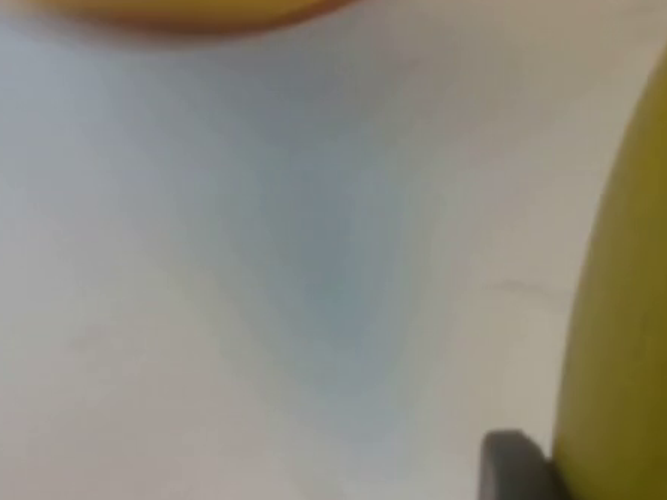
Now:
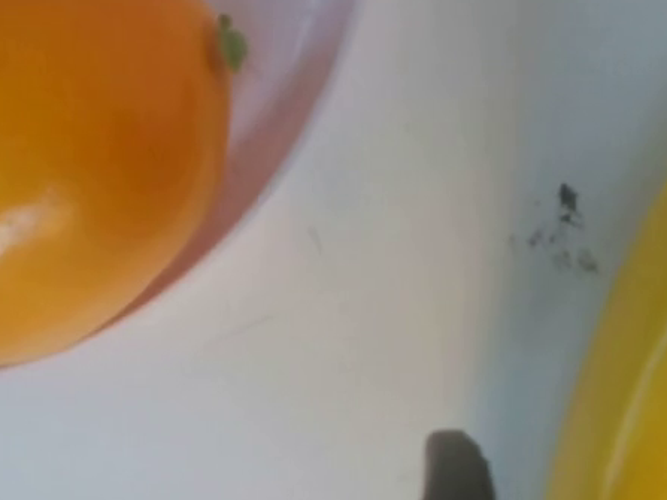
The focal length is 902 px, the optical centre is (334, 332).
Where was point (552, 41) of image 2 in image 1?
out of view
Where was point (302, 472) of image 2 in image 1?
[455, 190]
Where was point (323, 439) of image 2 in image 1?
[475, 165]
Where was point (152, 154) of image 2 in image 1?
out of view
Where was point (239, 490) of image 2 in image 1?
[401, 202]
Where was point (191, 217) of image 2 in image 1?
out of view
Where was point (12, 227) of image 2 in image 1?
out of view
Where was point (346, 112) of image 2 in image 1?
out of view
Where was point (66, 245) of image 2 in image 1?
out of view
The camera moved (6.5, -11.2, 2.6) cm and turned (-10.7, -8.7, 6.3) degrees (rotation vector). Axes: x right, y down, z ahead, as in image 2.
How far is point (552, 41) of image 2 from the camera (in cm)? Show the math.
In image 1: out of view, so can't triangulate
Depth by eye ≈ 16.9 cm
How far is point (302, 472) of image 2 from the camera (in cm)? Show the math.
In image 1: (455, 190)
Lens distortion: small
With the camera's turn undone = (455, 190) rotated by (10.7, 8.7, -6.3) degrees = (581, -20)
Parallax in y = -20 - 472 = -492 px
Pixels from centre = -20 - 332 = -352 px
Depth = (focal length · move down - pixels from centre · move ahead) / parallax = (902 · (-11.2) - (-352) · 2.6) / (-492) = (-10102.4 - (-915.2)) / (-492) = -9187.2 / (-492) = 18.7 cm
